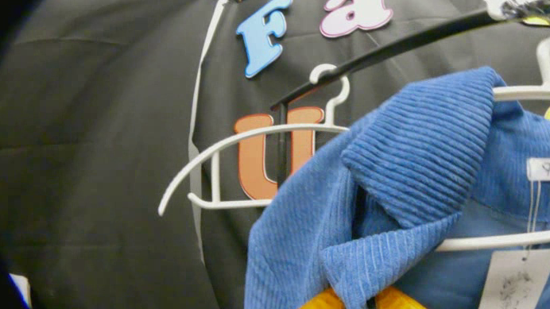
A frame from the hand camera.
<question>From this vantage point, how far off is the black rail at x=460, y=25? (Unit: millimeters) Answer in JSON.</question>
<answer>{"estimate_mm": 118}</answer>
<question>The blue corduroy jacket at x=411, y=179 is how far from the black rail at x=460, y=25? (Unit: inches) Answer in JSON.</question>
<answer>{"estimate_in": 5.4}</answer>
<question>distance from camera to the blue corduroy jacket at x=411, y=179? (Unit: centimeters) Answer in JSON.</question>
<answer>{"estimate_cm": 8.9}</answer>
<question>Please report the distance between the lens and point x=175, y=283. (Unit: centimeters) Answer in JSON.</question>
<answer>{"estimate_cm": 64.0}</answer>
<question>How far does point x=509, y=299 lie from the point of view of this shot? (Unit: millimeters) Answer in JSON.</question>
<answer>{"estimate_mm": 77}</answer>
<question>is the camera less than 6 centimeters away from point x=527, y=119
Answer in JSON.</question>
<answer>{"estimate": false}</answer>
